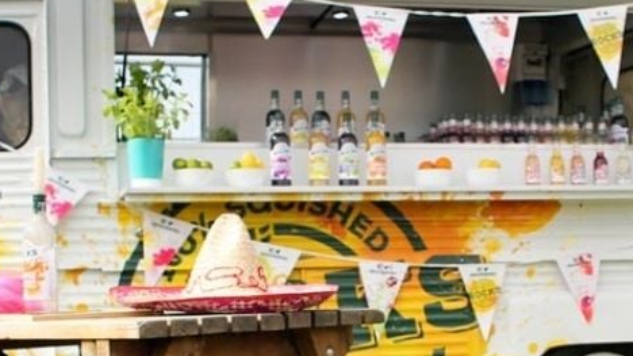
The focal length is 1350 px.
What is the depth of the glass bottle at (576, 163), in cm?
624.2
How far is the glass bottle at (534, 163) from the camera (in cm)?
621.5
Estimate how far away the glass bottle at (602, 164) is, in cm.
621.9
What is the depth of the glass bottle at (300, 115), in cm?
617.6
